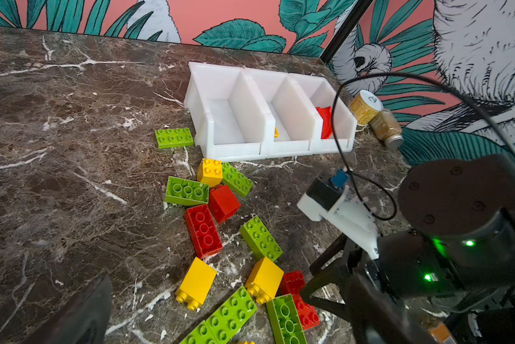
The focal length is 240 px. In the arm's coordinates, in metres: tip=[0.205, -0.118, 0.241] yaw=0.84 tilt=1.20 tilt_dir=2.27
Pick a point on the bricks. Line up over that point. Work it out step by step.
Bricks: at (203, 230)
Where the gripper would land: (150, 342)
Gap right in the image: about 0.050 m
Gap up in the image: about 0.121 m
Image right, in the arm's axes = (cos(yaw), sin(yaw)) = (cos(0.84), sin(0.84)) = (0.667, 0.745)
Image up, in the arm's axes = (-sin(yaw), cos(yaw)) = (-0.745, 0.667)
Move = gap right * image right + gap up * image up = 0.050 * (0.667, 0.745) + 0.121 * (-0.745, 0.667) = (-0.057, 0.118) m
Target = tip + move = (0.205, -0.118) + (-0.057, 0.118) = (0.148, 0.000) m
Length of the move = sqrt((-0.057)^2 + 0.118^2) = 0.131 m
Lined up before the move (within 0.02 m)? 0.131 >= 0.02, so no
